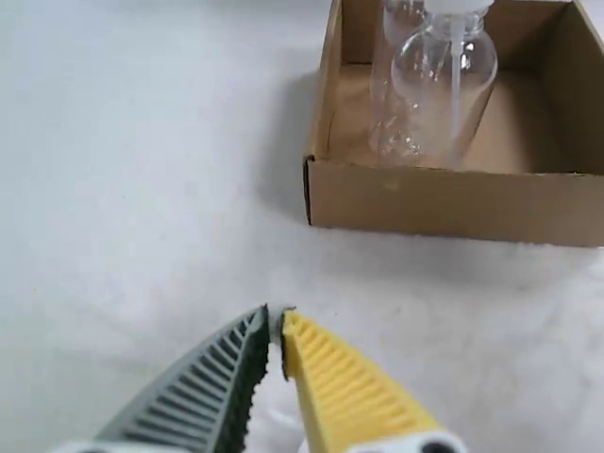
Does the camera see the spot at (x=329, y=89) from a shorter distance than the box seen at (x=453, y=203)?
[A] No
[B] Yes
A
